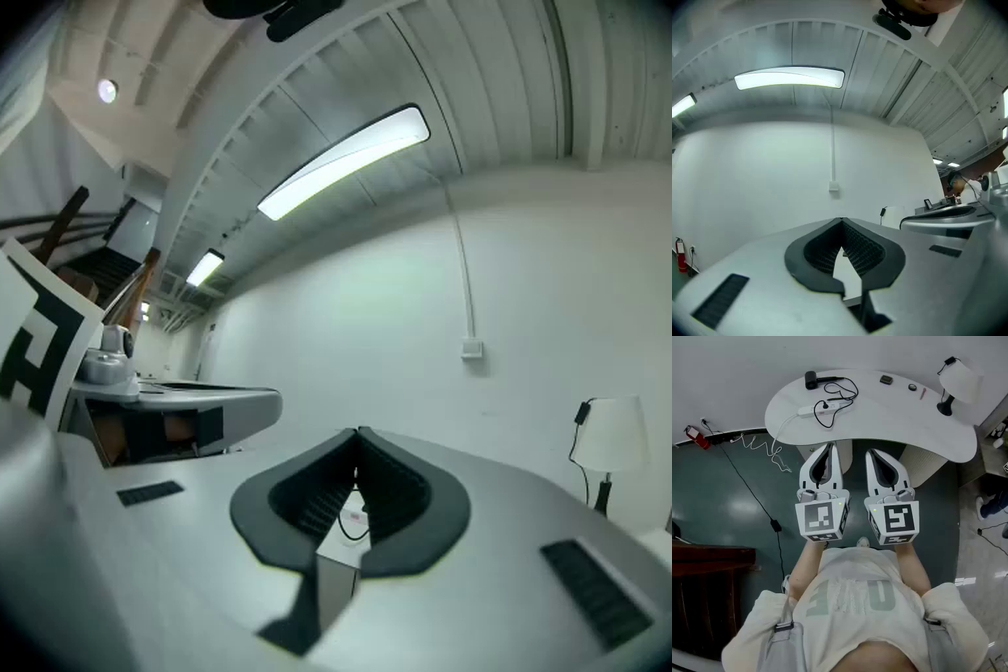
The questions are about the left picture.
the point at (486,396) camera depth	25.4 inches
real distance the point at (223,365) to the point at (489,337)	113.1 inches
depth at the point at (345,306)	52.2 inches
the point at (241,200) depth value	65.9 inches
the point at (223,365) vs the point at (407,319) depth delta	61.2 inches
